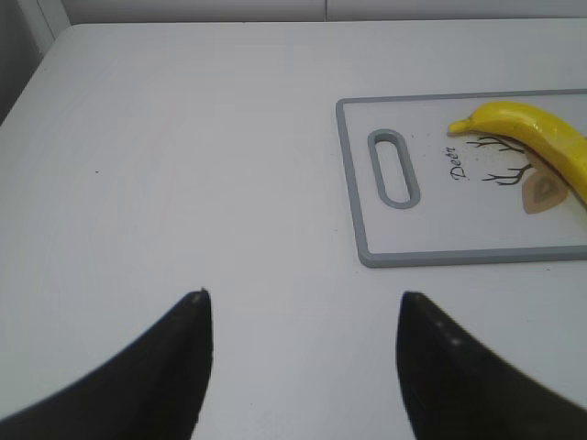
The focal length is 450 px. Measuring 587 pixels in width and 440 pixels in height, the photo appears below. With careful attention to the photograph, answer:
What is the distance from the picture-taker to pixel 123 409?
0.068m

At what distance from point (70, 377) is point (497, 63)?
0.573 metres

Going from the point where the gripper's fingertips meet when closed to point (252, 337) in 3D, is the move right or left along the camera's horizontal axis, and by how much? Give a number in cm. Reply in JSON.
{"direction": "left", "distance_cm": 3.6}

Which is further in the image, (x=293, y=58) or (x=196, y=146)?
(x=293, y=58)

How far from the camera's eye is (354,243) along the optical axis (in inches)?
15.88

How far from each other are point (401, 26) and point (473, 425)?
0.644 meters

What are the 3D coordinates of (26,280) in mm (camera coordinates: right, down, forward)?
(-228, 63, 384)

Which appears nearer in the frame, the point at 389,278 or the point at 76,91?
the point at 389,278

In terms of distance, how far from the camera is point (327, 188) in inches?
17.55

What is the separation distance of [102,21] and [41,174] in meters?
0.326

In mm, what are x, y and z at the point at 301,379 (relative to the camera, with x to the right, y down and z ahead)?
(4, 125, 329)

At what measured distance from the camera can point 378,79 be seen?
55.9cm

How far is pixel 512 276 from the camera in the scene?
0.381 m

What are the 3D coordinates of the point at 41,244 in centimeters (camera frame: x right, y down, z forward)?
(-22.8, 3.4, 40.8)

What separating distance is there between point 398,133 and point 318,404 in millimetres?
292

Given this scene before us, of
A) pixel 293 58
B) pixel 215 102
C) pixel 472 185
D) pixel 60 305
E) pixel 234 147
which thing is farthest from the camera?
pixel 293 58

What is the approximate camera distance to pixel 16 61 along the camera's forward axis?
639 millimetres

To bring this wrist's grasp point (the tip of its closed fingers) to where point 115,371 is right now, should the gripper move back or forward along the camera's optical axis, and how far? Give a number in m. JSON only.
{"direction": "back", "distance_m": 0.041}

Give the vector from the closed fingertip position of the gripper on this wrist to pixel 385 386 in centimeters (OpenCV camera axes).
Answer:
(6.2, 9.6, 20.5)

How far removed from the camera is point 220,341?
0.347m

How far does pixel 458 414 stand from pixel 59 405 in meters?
0.067

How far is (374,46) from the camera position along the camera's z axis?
60.6 cm

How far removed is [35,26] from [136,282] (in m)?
0.482

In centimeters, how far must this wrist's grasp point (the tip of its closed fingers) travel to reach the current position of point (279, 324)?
24.3

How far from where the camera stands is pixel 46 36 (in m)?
0.663

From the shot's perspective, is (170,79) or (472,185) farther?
(170,79)

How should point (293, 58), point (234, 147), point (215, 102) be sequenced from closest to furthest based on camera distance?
1. point (234, 147)
2. point (215, 102)
3. point (293, 58)
